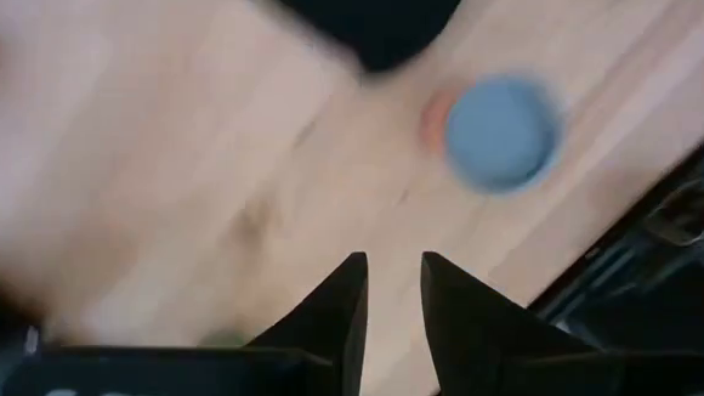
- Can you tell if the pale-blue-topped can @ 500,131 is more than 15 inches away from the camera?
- No
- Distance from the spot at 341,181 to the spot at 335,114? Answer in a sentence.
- The actual distance between the spot at 335,114 and the spot at 341,181 is close to 2.0 inches.
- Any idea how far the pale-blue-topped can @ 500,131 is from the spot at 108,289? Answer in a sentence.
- The segment joining the pale-blue-topped can @ 500,131 and the spot at 108,289 has a length of 13.0 inches.
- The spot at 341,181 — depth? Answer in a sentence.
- The camera sees the spot at 341,181 at a depth of 11.9 inches.
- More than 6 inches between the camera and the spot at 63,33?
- Yes
